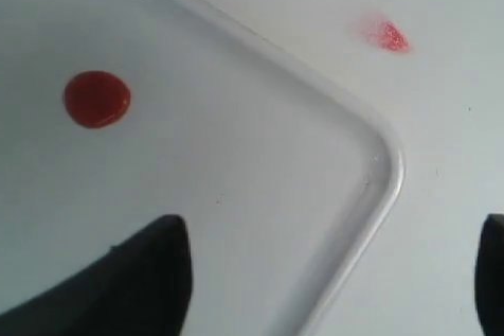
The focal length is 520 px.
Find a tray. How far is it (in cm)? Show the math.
Pixel: (280, 171)
Edges: (40, 291), (216, 10)
Span in pixels = √((216 − 40)² + (291 − 10)²) = 332 px
Actual span ≈ 15.6 cm
Depth = focal length × actual span ÷ span in pixels = 520 × 15.6 ÷ 332 = 24.4 cm
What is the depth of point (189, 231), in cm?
25.0
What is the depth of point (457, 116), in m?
0.26
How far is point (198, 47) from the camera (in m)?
0.25
